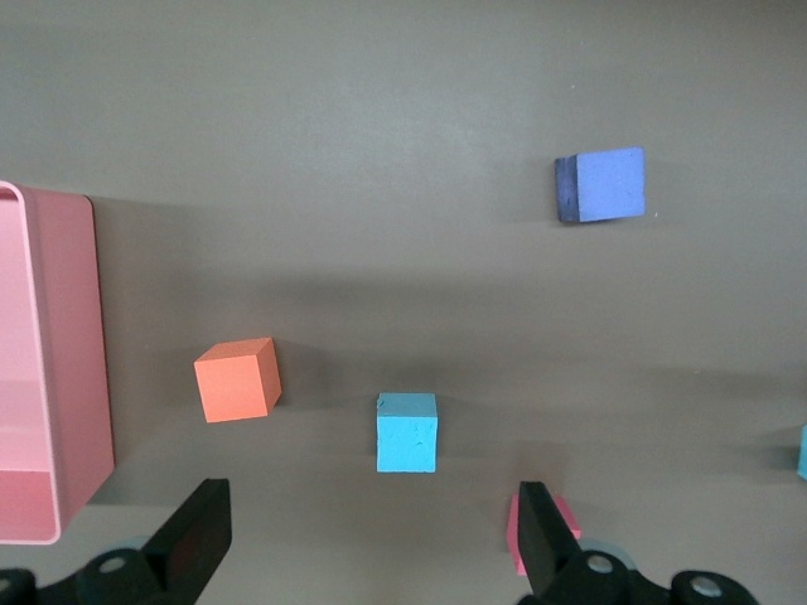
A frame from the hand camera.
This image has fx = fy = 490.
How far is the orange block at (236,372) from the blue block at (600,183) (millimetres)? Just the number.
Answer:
370
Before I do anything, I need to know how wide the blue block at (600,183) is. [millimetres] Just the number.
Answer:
77
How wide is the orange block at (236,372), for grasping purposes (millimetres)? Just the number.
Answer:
74
